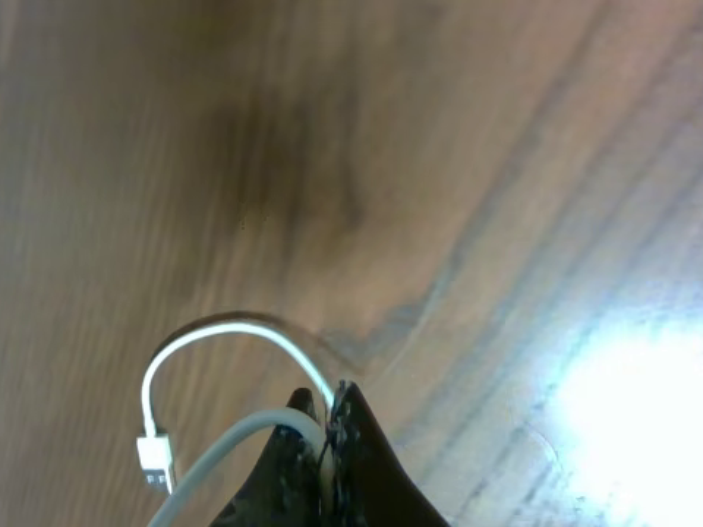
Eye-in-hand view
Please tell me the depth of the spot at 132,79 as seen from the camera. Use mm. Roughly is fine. 193
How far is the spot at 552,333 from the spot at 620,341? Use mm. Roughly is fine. 21
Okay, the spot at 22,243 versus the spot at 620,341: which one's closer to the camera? spot at 620,341
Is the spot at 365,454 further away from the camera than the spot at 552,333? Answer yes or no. no
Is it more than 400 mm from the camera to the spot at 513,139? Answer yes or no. no
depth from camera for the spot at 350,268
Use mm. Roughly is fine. 182
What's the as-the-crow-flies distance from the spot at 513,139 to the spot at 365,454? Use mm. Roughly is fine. 130
